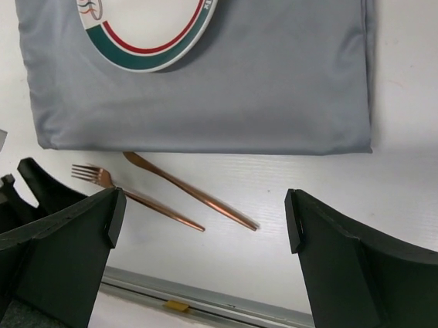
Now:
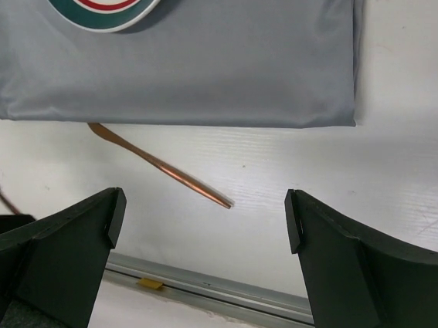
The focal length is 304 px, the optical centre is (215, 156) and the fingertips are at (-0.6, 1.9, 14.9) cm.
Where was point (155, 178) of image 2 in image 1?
[184, 201]
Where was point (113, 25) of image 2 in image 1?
[150, 66]
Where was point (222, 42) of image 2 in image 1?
[248, 81]
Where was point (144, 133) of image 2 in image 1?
[175, 160]
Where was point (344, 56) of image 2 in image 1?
[359, 92]
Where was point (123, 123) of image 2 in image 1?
[156, 151]
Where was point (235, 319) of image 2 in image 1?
out of view
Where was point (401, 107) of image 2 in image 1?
[414, 135]
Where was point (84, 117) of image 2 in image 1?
[120, 146]
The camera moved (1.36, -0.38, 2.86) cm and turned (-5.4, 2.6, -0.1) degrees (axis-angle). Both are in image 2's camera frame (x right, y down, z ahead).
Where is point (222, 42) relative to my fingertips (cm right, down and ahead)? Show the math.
Match in image 1: (248, 81)
Lens distortion: small
With the camera's turn undone = (248, 81) rotated by (5.4, -2.6, 0.1) degrees = (235, 50)
Disparity in x = 235 − 222 = 13 px
Pixels from centre = 235 − 215 = 20 px
Depth = (focal length × move right − pixels from centre × move ahead) / disparity = (304 × 1.36 − 20 × 2.86) / 13 = (413.44 − 57.2) / 13 = 356.24 / 13 = 27.4 cm
Right of the camera = (x − centre x) × depth / focal length = (222 − 215) × 27.4 / 304 = 0.6 cm
Down from the camera = (y − centre y) × depth / focal length = (42 − 156) × 27.4 / 304 = -10.3 cm
From the fingertips = (right, down, depth) − fingertips = (0.6, -10.3, 27.4) − (-0.6, 1.9, 14.9) = (1.2, -12.2, 12.5) cm
Between the fingers? no
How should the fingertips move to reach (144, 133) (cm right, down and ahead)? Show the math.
Match in image 1: (175, 160)
Lens distortion: small
With the camera's turn undone = (175, 160) rotated by (5.4, -2.6, 0.1) degrees = (161, 131)
Disparity in x = 161 − 144 = 17 px
Pixels from centre = 161 − 215 = -54 px
Depth = (focal length × move right − pixels from centre × move ahead) / disparity = (304 × 1.36 − (-54) × 2.86) / 17 = (413.44 − (-154.44)) / 17 = 567.88 / 17 = 33.4 cm
Right of the camera = (x − centre x) × depth / focal length = (144 − 215) × 33.4 / 304 = -7.8 cm
Down from the camera = (y − centre y) × depth / focal length = (133 − 156) × 33.4 / 304 = -2.5 cm
From the fingertips = (right, down, depth) − fingertips = (-7.8, -2.5, 33.4) − (-0.6, 1.9, 14.9) = (-7.2, -4.4, 18.5) cm
Between the fingers? no
